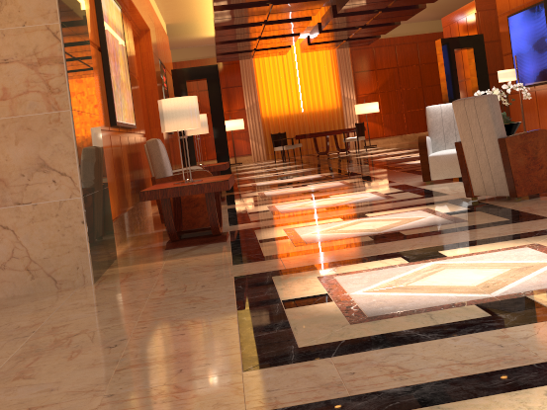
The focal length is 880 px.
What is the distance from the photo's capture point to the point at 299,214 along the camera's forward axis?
29.8 ft

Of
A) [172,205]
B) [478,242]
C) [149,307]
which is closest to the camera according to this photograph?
[149,307]

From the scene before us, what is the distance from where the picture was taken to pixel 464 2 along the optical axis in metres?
26.4

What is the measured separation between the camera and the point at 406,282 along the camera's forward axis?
4595 mm

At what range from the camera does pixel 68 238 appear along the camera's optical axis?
612 centimetres

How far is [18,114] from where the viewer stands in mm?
6033

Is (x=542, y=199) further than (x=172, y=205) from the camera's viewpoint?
No

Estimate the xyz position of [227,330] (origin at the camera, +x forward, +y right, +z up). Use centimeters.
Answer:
(407, -20, -56)

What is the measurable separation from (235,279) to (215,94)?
1355 centimetres

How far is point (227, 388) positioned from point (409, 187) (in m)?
7.82

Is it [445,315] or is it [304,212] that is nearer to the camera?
[445,315]

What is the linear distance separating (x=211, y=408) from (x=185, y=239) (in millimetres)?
4877

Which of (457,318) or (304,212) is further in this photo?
(304,212)

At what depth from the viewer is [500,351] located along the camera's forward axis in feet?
10.1

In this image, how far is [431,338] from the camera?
3.39 m

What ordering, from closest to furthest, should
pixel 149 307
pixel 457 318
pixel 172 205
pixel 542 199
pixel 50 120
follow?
pixel 457 318
pixel 149 307
pixel 50 120
pixel 542 199
pixel 172 205

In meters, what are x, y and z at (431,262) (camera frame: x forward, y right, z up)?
(5.08, 0.92, -0.33)

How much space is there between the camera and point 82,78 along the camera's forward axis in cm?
668

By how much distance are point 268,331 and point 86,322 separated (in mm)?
1279

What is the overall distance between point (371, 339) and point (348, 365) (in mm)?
341

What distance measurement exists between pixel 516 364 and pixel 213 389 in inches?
41.1

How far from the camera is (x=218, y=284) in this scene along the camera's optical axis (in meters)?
5.41

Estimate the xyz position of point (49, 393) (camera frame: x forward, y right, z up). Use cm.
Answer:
(344, -83, -70)
